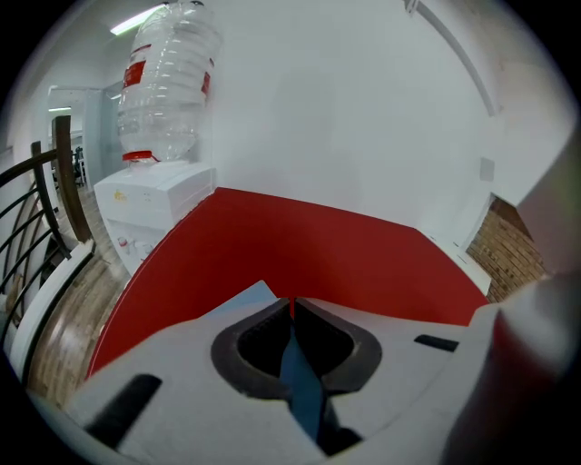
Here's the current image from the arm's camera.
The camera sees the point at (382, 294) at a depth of 229 millimeters.
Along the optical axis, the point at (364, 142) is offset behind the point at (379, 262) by 131 millimeters.
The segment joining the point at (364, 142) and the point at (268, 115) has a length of 382 millimeters.
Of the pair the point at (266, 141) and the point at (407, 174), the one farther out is the point at (407, 174).
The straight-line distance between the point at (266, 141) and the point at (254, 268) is 433 millimeters.
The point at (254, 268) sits 218 millimeters from the camera.
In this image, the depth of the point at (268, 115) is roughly 378 millimeters.
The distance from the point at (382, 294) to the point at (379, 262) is 119 millimeters.
